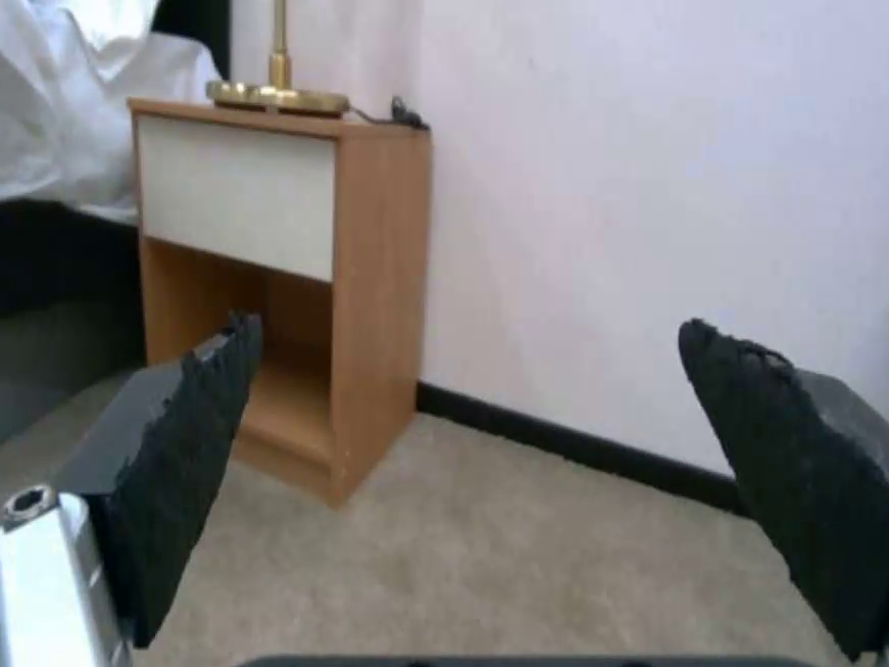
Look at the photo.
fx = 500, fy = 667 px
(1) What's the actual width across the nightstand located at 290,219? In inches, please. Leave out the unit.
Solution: 20
